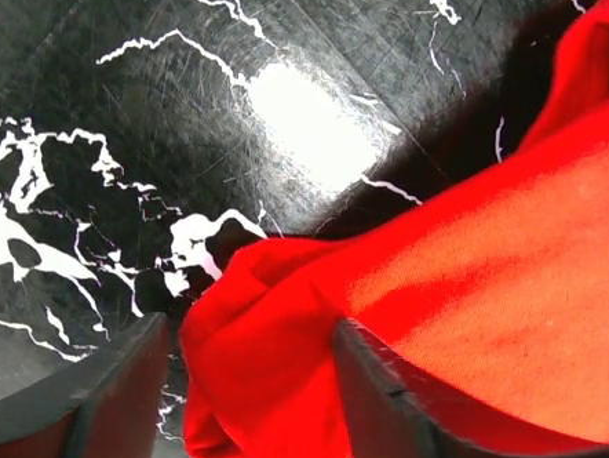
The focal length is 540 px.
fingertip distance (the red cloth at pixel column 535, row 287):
75 mm
